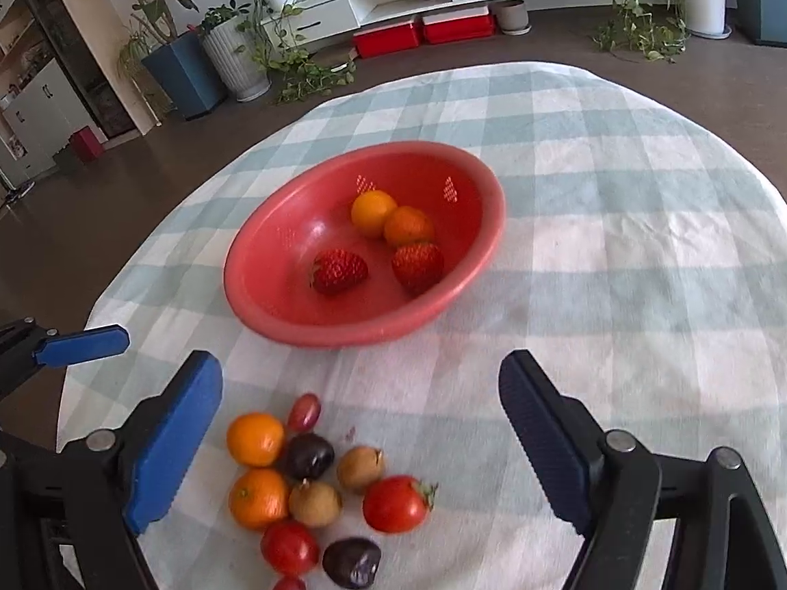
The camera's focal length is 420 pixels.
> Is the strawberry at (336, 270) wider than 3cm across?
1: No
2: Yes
2
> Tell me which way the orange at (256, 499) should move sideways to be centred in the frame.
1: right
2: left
1
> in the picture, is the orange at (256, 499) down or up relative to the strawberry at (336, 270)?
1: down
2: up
1
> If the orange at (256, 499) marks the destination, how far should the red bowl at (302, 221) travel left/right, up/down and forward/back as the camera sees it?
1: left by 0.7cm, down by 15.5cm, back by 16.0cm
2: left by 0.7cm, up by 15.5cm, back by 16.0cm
1
